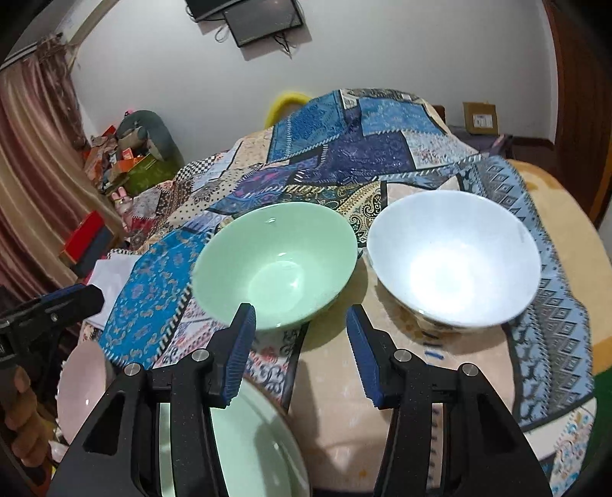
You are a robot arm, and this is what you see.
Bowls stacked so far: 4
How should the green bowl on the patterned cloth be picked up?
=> Grip it gently by the rim and keep it steady so it doesn't slip or chip.
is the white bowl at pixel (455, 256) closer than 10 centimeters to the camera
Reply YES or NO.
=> NO
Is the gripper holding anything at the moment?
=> No, nothing
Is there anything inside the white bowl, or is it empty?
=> It's empty
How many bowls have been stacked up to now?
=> So far, 4 bowls have been stacked.
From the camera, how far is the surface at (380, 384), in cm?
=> 6.6 centimeters
